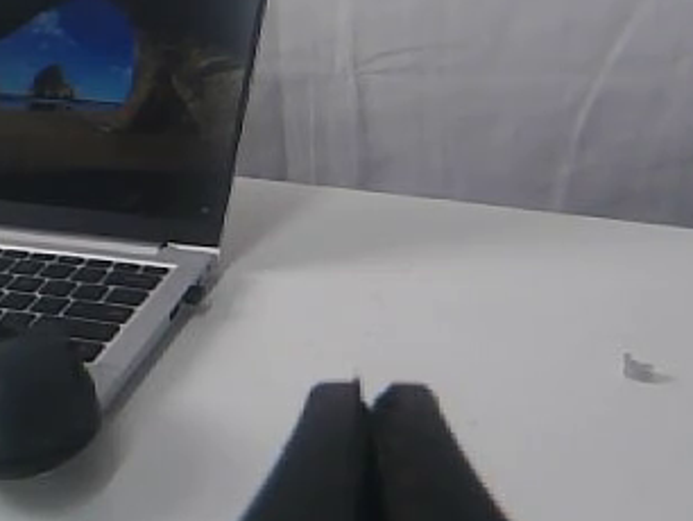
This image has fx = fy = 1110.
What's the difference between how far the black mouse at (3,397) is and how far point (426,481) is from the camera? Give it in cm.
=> The black mouse at (3,397) is farther by 36.9 centimetres.
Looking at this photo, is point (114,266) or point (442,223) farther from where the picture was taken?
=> Point (442,223), it's more distant.
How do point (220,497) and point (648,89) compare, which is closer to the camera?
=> Point (220,497) is nearer.
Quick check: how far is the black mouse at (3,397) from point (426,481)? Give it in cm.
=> Somewhere around 39.9 centimetres.
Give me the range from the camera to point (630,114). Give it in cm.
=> Maybe 80.3 centimetres.
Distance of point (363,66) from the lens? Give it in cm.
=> Looks like 83.9 centimetres.
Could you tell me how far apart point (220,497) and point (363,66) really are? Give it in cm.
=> 44.6 centimetres or so.
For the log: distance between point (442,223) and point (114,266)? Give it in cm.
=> That's roughly 22.3 centimetres.
